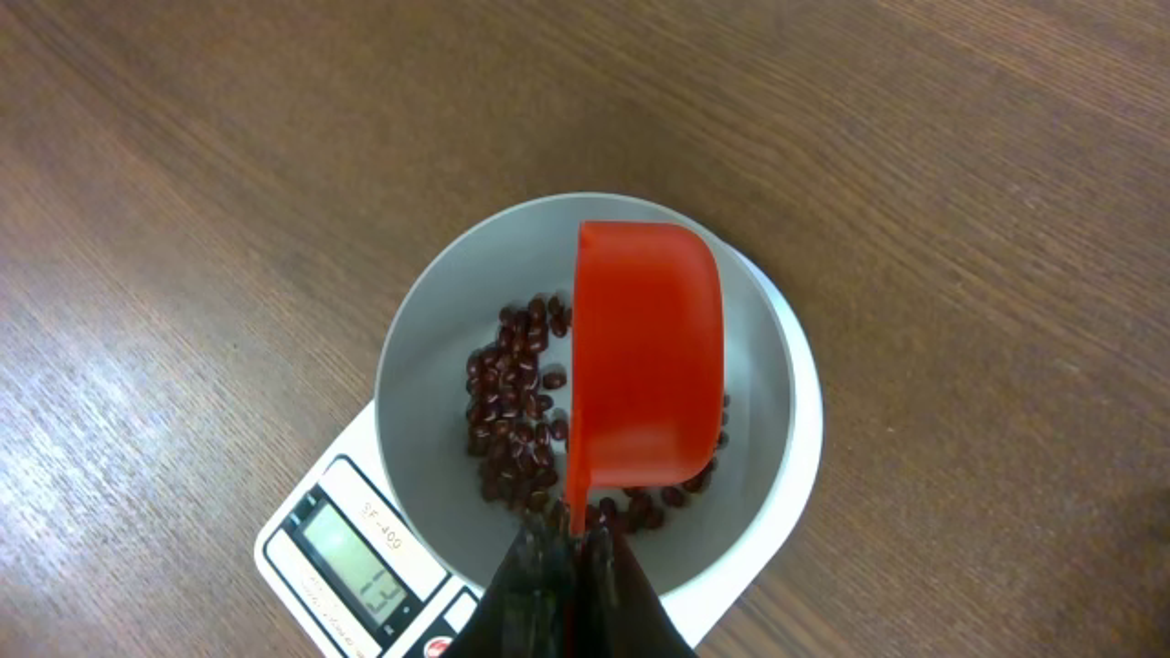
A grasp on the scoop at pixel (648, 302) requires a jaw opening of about 1.0 inches.
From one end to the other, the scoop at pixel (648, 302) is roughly 1.9 inches.
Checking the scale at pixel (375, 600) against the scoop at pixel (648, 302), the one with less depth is the scoop.
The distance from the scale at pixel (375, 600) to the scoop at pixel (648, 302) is 7.5 inches.
